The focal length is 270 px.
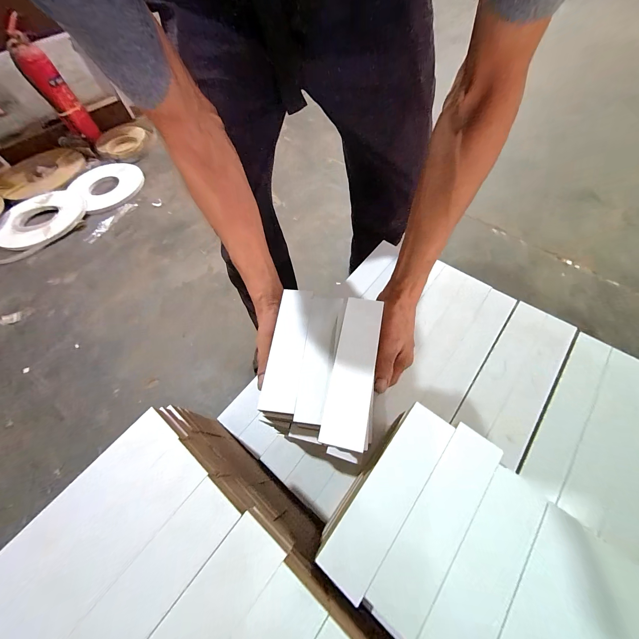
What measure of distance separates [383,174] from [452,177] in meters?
0.238

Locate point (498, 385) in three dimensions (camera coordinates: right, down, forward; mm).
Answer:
(268, 98, 405)

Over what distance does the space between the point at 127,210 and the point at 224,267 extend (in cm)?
66.4

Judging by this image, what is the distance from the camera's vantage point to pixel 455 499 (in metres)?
0.219

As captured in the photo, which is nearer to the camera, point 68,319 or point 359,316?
point 359,316

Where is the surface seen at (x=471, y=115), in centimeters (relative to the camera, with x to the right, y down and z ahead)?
(15.2, -20.3, 27.1)

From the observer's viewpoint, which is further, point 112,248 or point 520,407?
point 112,248

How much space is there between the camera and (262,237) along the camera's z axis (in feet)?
1.209

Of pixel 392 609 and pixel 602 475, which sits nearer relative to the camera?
pixel 392 609

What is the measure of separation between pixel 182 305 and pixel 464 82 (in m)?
0.972

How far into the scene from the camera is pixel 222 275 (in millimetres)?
1006

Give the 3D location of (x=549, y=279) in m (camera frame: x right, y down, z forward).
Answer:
(0.796, -0.139, 0.940)

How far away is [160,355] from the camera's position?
0.890 metres

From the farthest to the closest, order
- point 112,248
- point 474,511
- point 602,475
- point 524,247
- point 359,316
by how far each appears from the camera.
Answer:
point 112,248, point 524,247, point 602,475, point 359,316, point 474,511

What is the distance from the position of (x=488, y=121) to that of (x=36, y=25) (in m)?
2.283

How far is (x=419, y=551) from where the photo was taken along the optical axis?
0.674 ft

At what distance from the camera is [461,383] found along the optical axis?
41.1 centimetres

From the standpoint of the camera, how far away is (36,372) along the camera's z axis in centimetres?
87.9

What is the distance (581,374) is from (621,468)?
12.4 cm

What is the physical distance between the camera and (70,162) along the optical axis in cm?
149.9

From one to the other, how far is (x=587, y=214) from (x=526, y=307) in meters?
0.970

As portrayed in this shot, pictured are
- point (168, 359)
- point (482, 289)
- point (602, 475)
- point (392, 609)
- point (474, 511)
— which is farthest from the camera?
point (168, 359)

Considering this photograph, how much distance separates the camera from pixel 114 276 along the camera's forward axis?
109.0 cm
